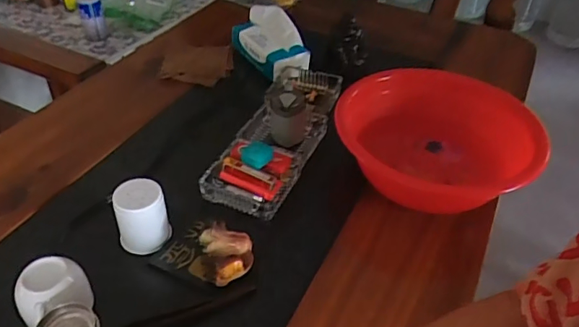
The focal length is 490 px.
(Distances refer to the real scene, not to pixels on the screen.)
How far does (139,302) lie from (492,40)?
979 millimetres

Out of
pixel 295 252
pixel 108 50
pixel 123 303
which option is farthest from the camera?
pixel 108 50

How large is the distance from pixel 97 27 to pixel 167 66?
47.9cm

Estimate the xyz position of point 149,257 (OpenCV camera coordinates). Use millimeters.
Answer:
(-184, 124, 648)

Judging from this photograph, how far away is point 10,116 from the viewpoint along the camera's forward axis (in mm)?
1394

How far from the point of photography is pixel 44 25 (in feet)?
4.636

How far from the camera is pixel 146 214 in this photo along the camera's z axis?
24.70 inches

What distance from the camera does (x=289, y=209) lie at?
707mm

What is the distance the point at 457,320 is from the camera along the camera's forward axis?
361mm

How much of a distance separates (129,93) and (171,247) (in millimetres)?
361

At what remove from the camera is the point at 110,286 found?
1.951 feet

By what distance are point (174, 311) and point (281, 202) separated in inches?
8.23

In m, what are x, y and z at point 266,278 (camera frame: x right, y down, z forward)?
(-0.029, 0.145, 0.625)

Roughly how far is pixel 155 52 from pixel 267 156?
1.492 ft

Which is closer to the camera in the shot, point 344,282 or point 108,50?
point 344,282

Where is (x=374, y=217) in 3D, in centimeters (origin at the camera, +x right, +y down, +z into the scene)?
(12.2, 7.7, 71.2)

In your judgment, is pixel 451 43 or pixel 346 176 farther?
pixel 451 43

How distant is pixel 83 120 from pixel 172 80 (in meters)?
0.181

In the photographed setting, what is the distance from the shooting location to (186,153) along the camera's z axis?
844 millimetres

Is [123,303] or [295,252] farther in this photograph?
[295,252]

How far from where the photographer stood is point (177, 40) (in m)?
1.081

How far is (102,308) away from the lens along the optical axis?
0.565m

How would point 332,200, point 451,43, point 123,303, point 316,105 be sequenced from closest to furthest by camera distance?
point 123,303
point 332,200
point 316,105
point 451,43
